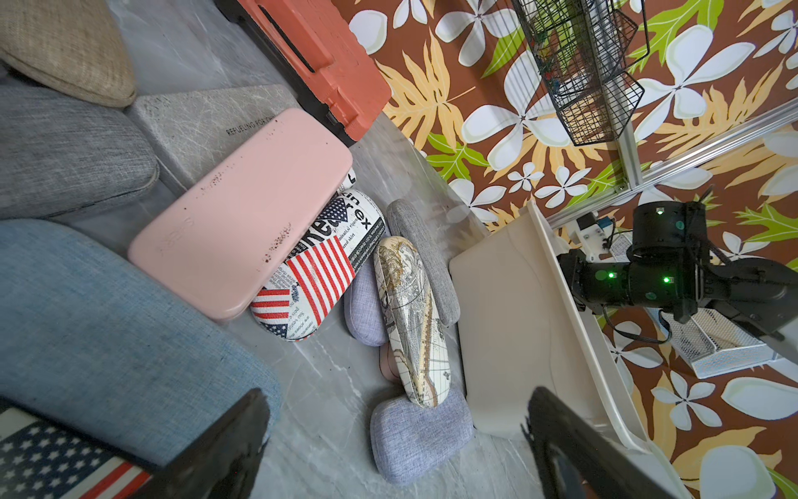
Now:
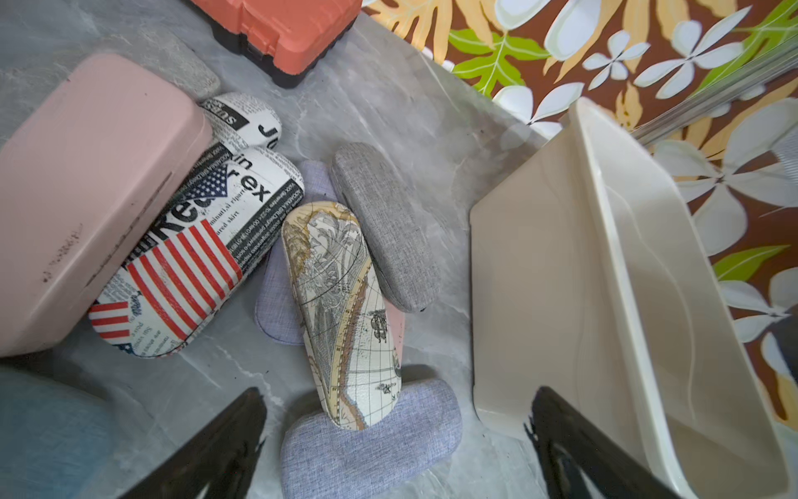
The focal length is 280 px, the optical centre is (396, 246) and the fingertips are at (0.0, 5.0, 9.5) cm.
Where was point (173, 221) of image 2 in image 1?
[316, 233]
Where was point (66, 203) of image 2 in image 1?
[280, 206]
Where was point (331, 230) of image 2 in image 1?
[411, 257]
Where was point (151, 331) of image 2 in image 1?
[303, 316]
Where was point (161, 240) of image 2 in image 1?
[310, 246]
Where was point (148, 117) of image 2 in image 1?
[329, 158]
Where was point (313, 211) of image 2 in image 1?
[399, 242]
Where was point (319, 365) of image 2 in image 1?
[409, 354]
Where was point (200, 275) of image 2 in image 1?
[334, 277]
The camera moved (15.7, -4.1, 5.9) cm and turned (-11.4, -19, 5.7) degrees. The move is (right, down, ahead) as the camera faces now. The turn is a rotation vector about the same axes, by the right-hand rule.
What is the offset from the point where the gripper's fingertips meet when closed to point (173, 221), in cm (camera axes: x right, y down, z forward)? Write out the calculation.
Match in image 1: (316, 233)
Lens distortion: small
Without the rotation = (316, 233) rotated by (11.4, 19, -5.7) degrees = (407, 181)
Shift in x = 407 - 173 = 234 px
Pixels from centre = 407 - 396 = 11 px
Depth = (focal length × move right - pixels from centre × move ahead) / shift = (280 × 15.7 - 11 × 5.9) / 234 = (4396 - 64.9) / 234 = 4331.1 / 234 = 18.5 cm
Right of the camera ≈ -14.8 cm
Down from the camera ≈ -1.5 cm
From the fingertips = (right, down, depth) - fingertips = (-14.8, -1.5, 18.5) - (0.0, 5.0, 9.5) = (-14.8, -6.5, 9.0) cm
Would closing now pinch that exact spot? no
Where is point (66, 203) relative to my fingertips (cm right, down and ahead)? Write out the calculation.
Match in image 1: (280, 206)
Lens distortion: small
Without the rotation = (280, 206) rotated by (11.4, 19, -5.7) degrees = (370, 159)
Shift in x = 370 - 66 = 304 px
Pixels from centre = 370 - 396 = -26 px
Depth = (focal length × move right - pixels from centre × move ahead) / shift = (280 × 15.7 - (-26) × 5.9) / 304 = (4396 - (-153.4)) / 304 = 4549.4 / 304 = 15.0 cm
Right of the camera ≈ -17.8 cm
Down from the camera ≈ -2.1 cm
From the fingertips = (right, down, depth) - fingertips = (-17.8, -2.1, 15.0) - (0.0, 5.0, 9.5) = (-17.8, -7.1, 5.5) cm
Would closing now pinch that exact spot? no
